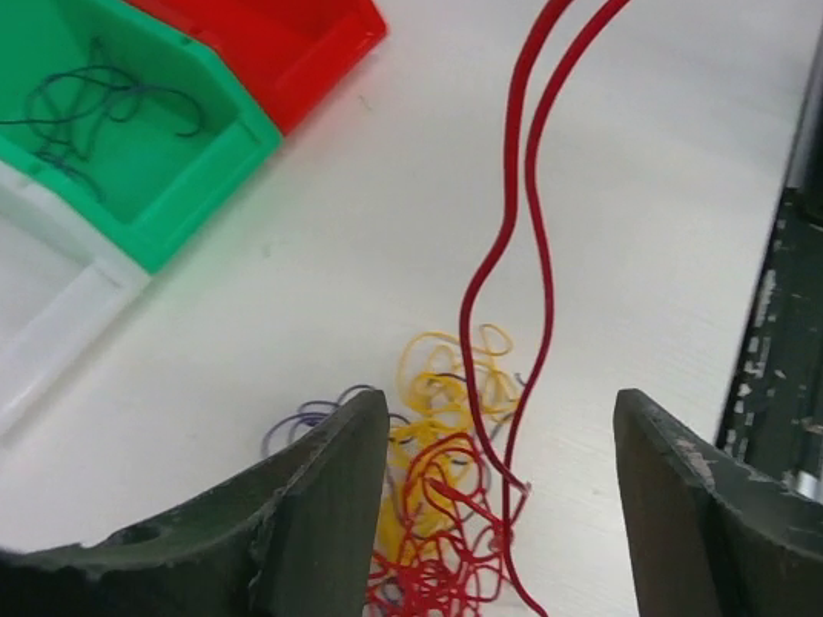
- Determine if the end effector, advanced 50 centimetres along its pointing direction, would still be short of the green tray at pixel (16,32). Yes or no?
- No
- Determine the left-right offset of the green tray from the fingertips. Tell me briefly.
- 30.1 centimetres to the left, approximately.
